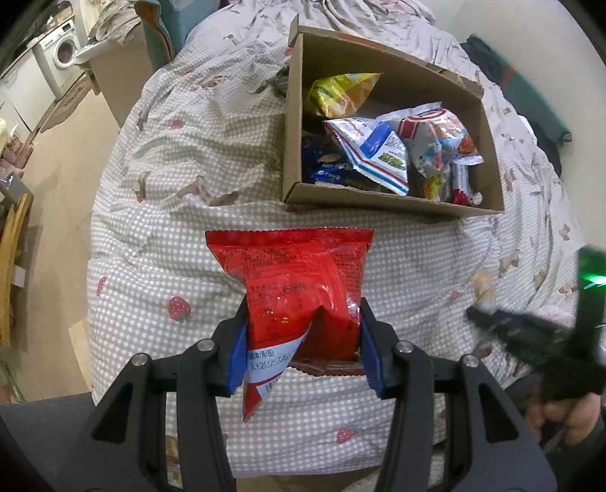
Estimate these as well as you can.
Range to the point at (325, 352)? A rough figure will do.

Roughly 9 centimeters.

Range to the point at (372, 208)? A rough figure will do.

Close to 25 centimeters.

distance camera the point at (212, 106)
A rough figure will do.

Approximately 30 centimeters.

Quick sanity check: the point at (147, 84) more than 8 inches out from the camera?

Yes.

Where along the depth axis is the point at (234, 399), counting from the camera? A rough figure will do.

I'd say 17 centimeters.

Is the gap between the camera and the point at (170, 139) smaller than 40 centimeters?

Yes.

